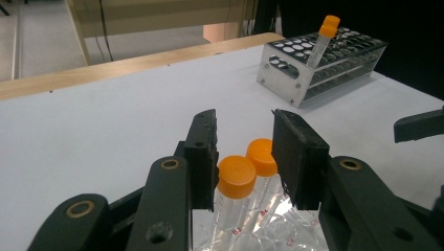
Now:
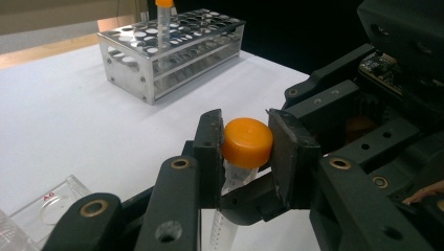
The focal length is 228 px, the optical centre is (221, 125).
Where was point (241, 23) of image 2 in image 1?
[383, 45]
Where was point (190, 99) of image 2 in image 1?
[329, 109]
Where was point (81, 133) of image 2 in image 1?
[246, 121]
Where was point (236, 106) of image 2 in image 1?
[374, 123]
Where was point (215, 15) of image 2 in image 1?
[356, 34]
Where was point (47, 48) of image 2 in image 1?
[201, 48]
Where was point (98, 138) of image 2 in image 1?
[261, 128]
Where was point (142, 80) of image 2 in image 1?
[298, 86]
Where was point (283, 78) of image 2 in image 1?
[421, 105]
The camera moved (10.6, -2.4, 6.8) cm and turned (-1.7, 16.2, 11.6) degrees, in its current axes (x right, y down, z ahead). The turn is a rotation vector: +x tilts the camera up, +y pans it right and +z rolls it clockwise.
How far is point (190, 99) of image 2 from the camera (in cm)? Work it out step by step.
Same point in image 1: (329, 109)
Lens distortion: small
Without the rotation = (329, 109) rotated by (1.7, -16.2, -11.6) degrees = (253, 90)
Disparity in x = 253 - 190 = 63 px
Pixels from centre = 253 - 221 = 32 px
Depth = (focal length * move right - pixels from centre * move ahead) / disparity = (228 * 10.6 - 32 * 6.8) / 63 = (2416.8 - 217.6) / 63 = 2199.2 / 63 = 34.9 cm
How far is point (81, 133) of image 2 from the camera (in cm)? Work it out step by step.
Same point in image 1: (246, 121)
Lens distortion: small
Without the rotation = (246, 121) rotated by (1.7, -16.2, -11.6) degrees = (179, 116)
Disparity in x = 179 - 81 = 98 px
Pixels from centre = 179 - 221 = -42 px
Depth = (focal length * move right - pixels from centre * move ahead) / disparity = (228 * 10.6 - (-42) * 6.8) / 98 = (2416.8 - (-285.6)) / 98 = 2702.4 / 98 = 27.6 cm
